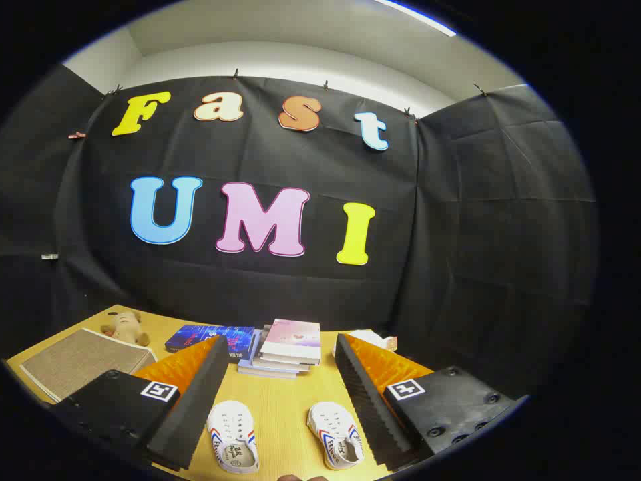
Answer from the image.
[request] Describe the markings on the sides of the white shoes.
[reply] The white shoes have red and blue stripes on their sides.
[request] How far from the small plush toy at (125, 327) is the blue book at (205, 332)?
[reply] around 282 millimetres
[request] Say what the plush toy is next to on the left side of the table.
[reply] The plush toy is next to a flat brownish-grey mat.
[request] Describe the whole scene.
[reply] A gripper with two orange and black jaws reaches over a light wooden table holding a pair of white shoes, some books, a plush toy and a flat mat. Behind the table hangs a black cloth with large colourful letters spelling "Fast UMI". The view is rounded at the edges, as if through a fisheye lens.
[request] quick q: the blue book at (205, 332) under 300 millimetres from the cam? (yes/no)
[reply] no
